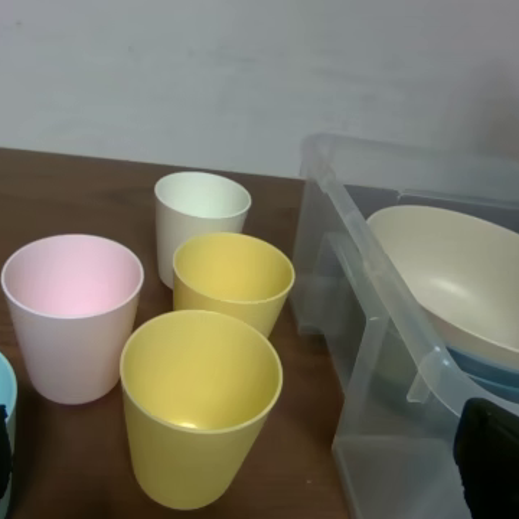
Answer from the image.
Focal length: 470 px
**Question:** To shift the view from the white cup at [202, 201] toward the pink cup at [71, 280], should the camera pan right or left?
**Answer:** left

**Question:** If the aim is to nudge the white cup at [202, 201] so it ends up nearer the pink cup at [71, 280], should the gripper contact the white cup at [202, 201] on its left or right side from the camera's perspective?
**Answer:** right

**Question:** If you read the image row by row starting at the top edge, which of the pink cup at [71, 280] or the white cup at [202, 201] comes up first?
**Answer:** the white cup

